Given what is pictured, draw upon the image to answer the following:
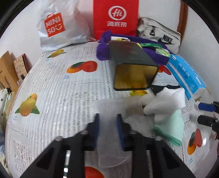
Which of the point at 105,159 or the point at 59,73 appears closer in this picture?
the point at 105,159

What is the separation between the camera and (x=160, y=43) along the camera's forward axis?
33.7cm

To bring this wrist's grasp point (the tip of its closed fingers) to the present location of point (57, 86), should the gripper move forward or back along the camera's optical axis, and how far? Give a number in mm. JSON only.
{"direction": "forward", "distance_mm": 32}

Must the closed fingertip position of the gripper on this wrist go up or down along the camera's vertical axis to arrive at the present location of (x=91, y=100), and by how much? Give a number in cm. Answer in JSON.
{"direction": "up", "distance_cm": 2.5}

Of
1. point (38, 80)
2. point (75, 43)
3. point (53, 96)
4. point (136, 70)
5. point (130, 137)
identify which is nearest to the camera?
point (130, 137)

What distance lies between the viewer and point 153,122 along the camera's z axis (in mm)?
123

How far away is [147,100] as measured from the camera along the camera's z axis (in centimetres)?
13.3

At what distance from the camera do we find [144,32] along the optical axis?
341mm

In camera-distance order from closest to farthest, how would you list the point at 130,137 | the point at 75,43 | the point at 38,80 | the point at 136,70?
the point at 130,137
the point at 136,70
the point at 38,80
the point at 75,43

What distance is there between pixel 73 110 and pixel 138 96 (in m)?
0.12

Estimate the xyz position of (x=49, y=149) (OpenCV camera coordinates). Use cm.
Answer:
(-5.2, 4.8, 4.9)

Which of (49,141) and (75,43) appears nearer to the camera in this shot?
(49,141)

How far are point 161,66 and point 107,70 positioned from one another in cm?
19.4

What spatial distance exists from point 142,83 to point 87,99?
0.11 metres

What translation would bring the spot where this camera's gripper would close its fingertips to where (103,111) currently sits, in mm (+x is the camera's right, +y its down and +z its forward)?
(-7, -8, 3)

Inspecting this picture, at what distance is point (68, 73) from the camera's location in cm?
18.9

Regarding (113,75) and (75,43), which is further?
(75,43)

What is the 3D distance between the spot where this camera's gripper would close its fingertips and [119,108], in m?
0.03

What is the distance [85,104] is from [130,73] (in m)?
0.09

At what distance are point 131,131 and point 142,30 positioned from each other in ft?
1.66

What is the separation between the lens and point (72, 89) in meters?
0.16

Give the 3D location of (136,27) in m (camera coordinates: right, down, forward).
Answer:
(0.152, -0.362, 0.319)

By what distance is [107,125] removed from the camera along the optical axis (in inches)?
4.71

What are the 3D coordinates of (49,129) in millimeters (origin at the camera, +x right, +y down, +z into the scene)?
(-97, 57, 106)

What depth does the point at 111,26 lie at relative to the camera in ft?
1.01

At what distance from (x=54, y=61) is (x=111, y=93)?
0.23 metres

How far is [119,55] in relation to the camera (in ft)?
0.42
